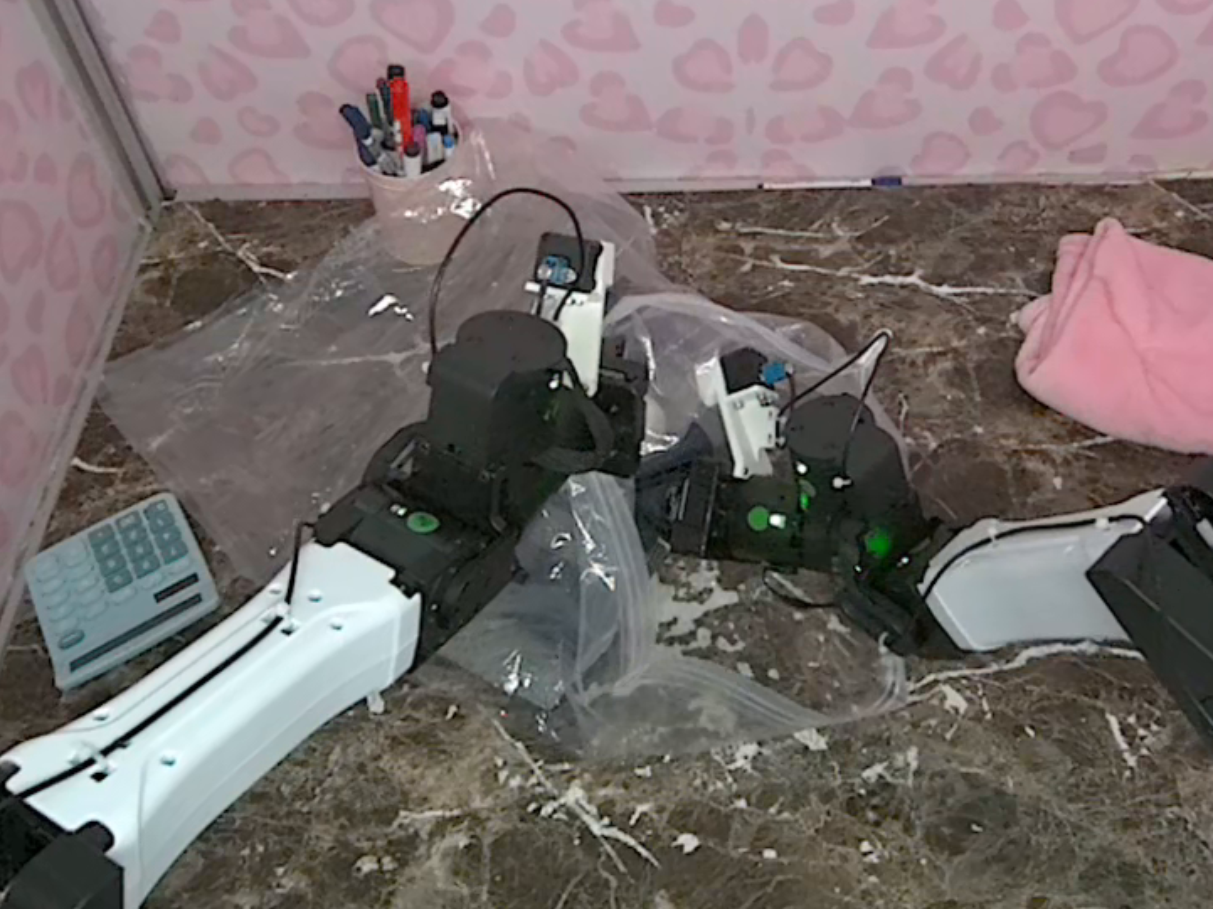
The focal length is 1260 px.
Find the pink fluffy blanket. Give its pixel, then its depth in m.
(1158, 345), 1.062 m
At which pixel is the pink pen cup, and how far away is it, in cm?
(421, 216), 109.3 cm
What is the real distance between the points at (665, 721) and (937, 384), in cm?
37.6
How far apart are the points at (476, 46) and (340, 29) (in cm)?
12.1
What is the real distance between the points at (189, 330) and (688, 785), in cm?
58.3
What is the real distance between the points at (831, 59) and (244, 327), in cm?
58.2
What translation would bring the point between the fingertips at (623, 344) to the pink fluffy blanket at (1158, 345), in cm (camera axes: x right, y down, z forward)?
44.0, 1.0, 22.1
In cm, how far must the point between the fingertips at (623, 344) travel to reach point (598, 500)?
10.6
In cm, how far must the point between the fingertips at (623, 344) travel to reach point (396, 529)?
26.3
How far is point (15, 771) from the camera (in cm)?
44.9
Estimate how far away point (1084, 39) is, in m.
1.15
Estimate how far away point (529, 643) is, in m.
0.89
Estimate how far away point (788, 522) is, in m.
0.82
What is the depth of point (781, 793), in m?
0.87
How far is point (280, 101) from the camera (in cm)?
119.1
